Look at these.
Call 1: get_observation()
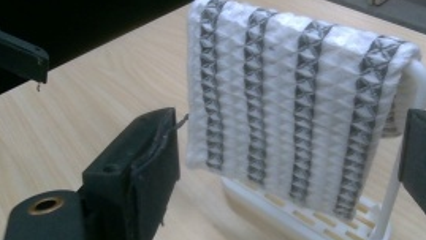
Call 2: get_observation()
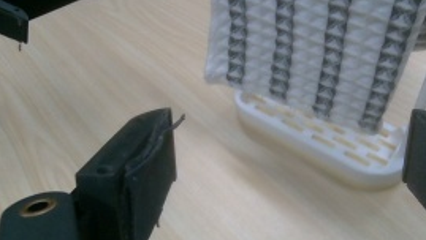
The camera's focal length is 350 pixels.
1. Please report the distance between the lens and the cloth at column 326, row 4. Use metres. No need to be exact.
About 0.19 metres.
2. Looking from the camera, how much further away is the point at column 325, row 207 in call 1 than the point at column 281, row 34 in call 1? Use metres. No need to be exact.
About 0.07 metres.
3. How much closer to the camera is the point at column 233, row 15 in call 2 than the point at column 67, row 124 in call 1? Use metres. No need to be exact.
0.23 metres.
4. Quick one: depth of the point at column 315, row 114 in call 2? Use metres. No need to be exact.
About 0.25 metres.
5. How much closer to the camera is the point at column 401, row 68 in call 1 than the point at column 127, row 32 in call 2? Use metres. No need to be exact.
0.32 metres.
